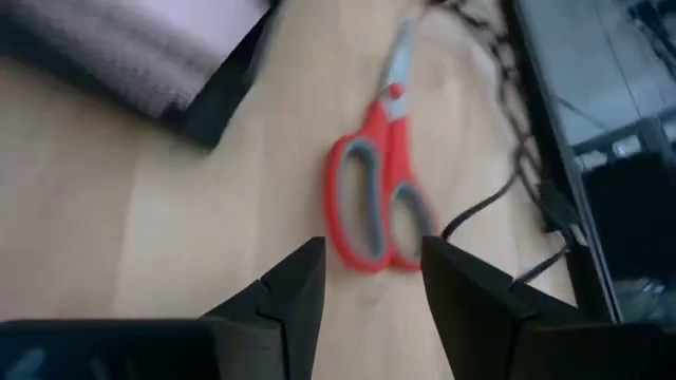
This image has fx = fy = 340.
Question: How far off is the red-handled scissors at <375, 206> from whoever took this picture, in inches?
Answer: 6.8 inches, roughly.

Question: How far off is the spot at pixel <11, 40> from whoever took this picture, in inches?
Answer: 4.2 inches, roughly.

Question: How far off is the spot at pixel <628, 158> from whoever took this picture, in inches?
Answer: 72.2 inches, roughly.

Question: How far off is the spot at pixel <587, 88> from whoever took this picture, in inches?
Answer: 116.5 inches, roughly.

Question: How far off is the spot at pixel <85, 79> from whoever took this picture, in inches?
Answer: 4.6 inches, roughly.

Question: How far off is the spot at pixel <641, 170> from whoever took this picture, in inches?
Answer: 66.6 inches, roughly.

